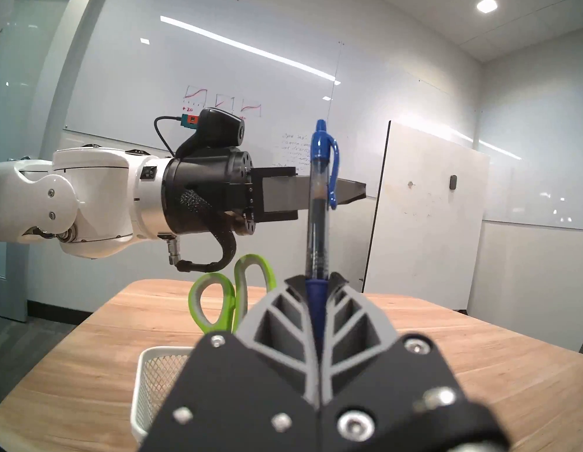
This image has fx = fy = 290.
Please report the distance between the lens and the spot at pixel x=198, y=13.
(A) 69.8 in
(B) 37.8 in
A
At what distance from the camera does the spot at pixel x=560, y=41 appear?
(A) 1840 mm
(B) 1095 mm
A
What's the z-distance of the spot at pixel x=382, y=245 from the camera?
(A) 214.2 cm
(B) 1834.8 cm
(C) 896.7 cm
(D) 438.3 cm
A
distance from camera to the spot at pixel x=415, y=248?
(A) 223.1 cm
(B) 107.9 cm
A
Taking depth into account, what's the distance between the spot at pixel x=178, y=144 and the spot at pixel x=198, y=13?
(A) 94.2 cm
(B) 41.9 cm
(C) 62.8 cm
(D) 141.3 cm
A
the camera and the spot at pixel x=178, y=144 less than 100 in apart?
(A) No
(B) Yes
B
